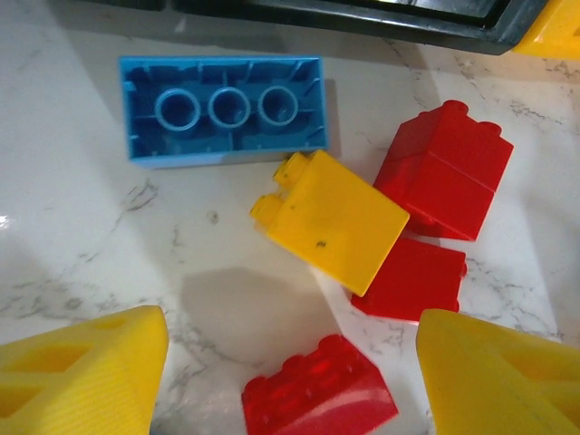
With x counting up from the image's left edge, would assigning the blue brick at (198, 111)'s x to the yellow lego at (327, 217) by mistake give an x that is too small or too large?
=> too small
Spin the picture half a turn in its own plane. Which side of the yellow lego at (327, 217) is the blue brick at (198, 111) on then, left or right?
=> right
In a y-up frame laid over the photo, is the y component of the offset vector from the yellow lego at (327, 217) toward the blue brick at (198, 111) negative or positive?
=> positive
